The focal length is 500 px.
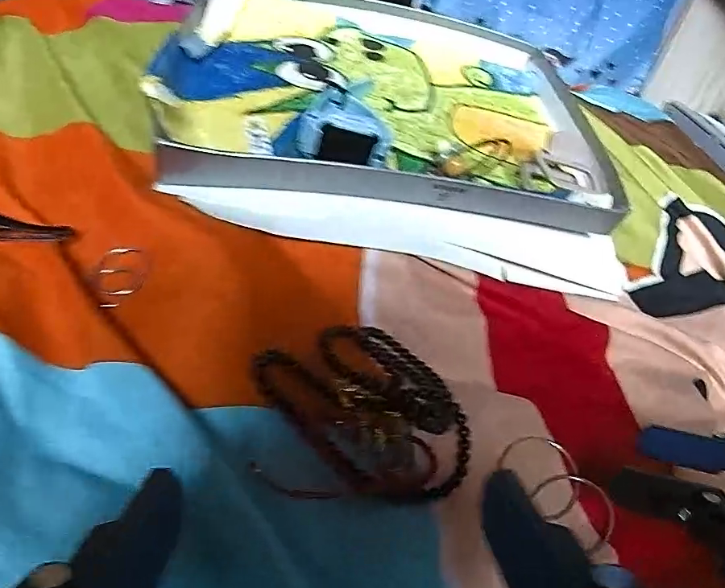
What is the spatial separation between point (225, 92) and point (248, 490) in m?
0.29

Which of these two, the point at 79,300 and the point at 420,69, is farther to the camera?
the point at 420,69

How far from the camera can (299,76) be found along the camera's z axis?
375 millimetres

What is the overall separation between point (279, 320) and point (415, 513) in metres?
0.11

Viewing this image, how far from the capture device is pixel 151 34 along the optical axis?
38.5 cm

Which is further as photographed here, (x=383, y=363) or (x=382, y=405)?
(x=383, y=363)

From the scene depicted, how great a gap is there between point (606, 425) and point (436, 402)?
0.476 ft

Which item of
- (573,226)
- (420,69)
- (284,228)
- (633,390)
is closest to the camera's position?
(284,228)

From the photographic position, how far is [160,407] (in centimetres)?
16.7

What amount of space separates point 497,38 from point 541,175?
221 millimetres

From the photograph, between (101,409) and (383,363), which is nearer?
(101,409)

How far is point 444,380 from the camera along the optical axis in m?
0.27

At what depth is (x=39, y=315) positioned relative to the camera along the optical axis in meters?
0.18

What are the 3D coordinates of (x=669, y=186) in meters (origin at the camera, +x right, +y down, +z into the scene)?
(0.376, -0.141, 0.514)

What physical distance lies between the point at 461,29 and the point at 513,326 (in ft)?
1.07

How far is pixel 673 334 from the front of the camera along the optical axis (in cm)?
37.3

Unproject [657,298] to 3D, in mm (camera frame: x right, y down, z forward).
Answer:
(286, -2, 419)

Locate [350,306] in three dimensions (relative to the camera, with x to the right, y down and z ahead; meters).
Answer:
(-0.007, 0.007, 0.283)

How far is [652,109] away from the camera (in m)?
0.74

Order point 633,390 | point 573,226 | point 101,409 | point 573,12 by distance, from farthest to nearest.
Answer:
point 573,12, point 573,226, point 633,390, point 101,409

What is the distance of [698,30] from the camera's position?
1013 mm

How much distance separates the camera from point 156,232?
9.63 inches

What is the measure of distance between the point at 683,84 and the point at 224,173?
4.735ft
